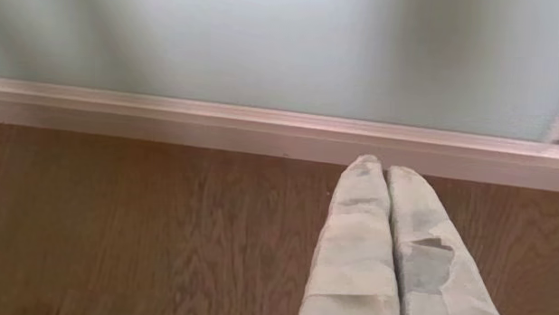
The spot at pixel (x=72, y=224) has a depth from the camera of 78 centimetres.
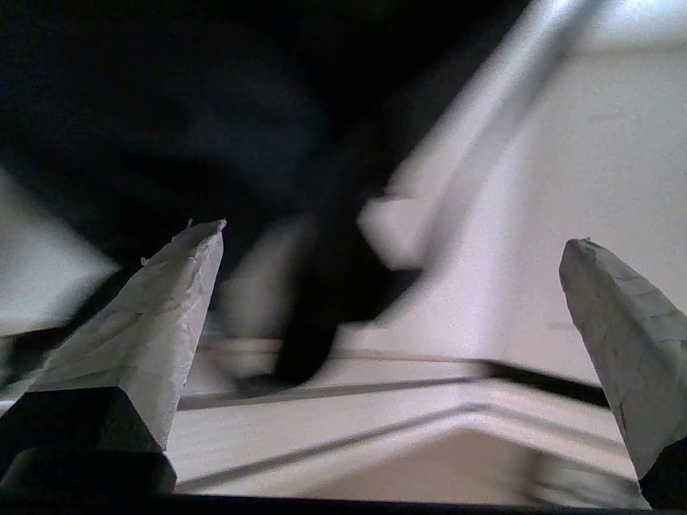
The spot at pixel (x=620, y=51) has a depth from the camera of 67 centimetres.
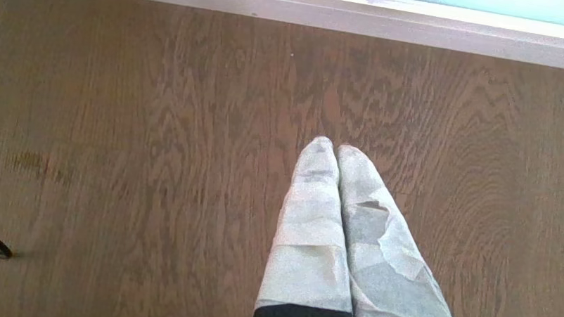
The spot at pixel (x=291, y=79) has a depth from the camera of 65 centimetres.
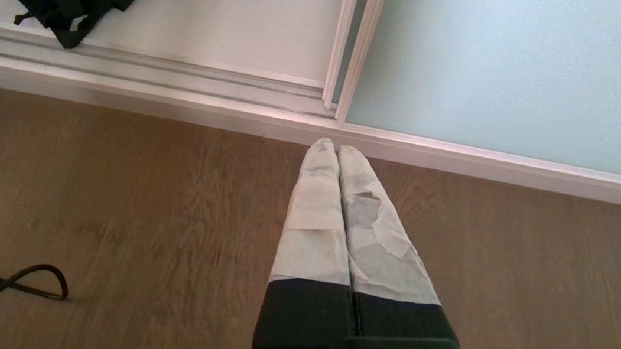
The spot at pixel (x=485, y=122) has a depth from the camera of 68 centimetres.
